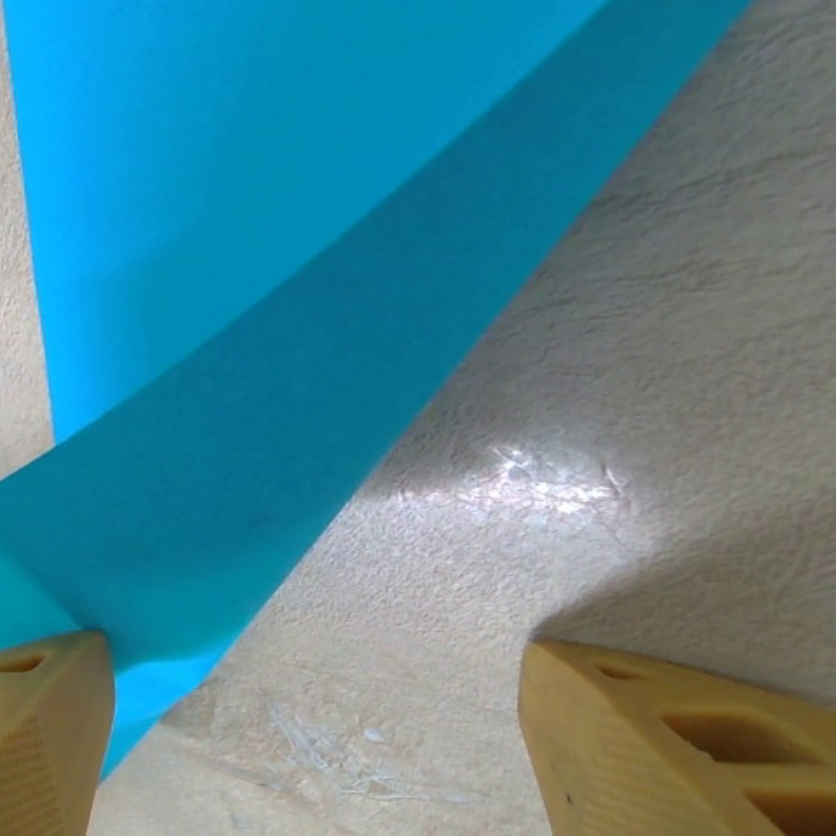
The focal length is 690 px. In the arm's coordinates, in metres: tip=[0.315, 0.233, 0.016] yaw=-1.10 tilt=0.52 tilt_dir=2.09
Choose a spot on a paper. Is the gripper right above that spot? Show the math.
Paper: pixel (253, 263)
Where the gripper would land: (363, 608)
Offset right in the image ≈ -0.013 m
Offset up in the image ≈ 0.052 m
Image right, in the arm's axes = (cos(yaw), sin(yaw)) = (cos(-1.10), sin(-1.10)) = (0.454, -0.891)
Image up, in the arm's axes = (-sin(yaw), cos(yaw)) = (0.891, 0.454)
Move = offset right · image right + offset up · image up = -0.013 · (0.454, -0.891) + 0.052 · (0.891, 0.454) = (0.040, 0.035) m
Goal = tip + move = (0.315, 0.233) + (0.040, 0.035) = (0.355, 0.268) m
Distance to move = √(0.040² + 0.035²) = 0.053 m
Lined up (within 0.02 m)? 0.053 ≥ 0.02, so no
